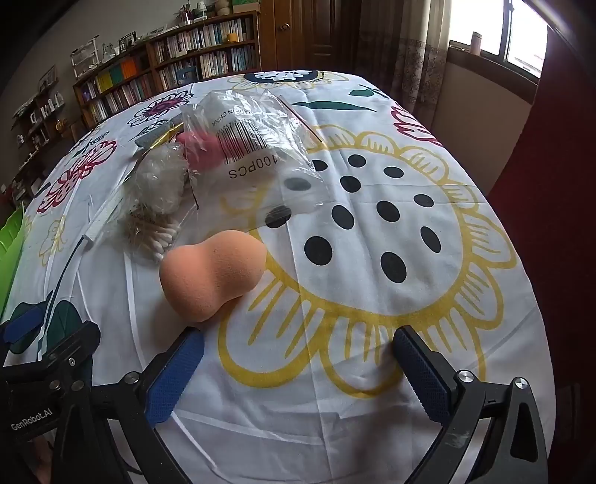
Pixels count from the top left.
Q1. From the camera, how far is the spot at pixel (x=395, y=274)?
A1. 128 millimetres

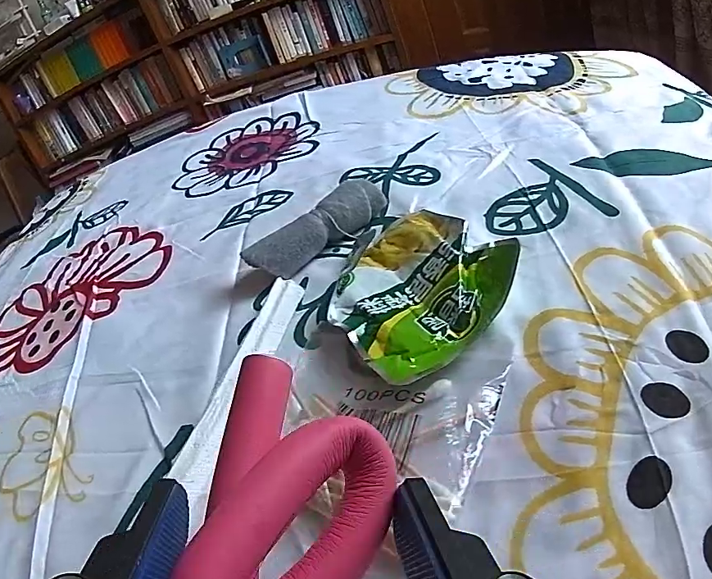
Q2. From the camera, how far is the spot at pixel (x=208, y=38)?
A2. 1683 millimetres

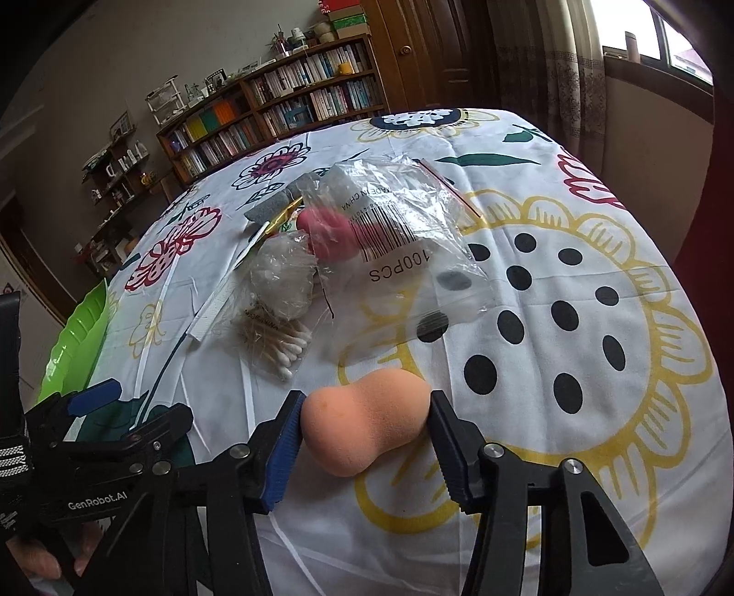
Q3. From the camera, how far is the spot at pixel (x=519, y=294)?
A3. 148 millimetres

